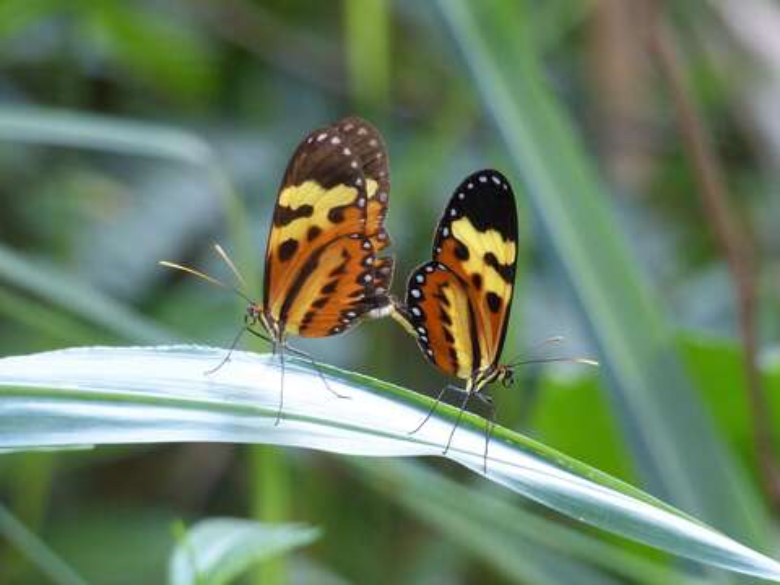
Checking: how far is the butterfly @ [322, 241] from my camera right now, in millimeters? The camera is 306 millimeters from the butterfly @ [322, 241].
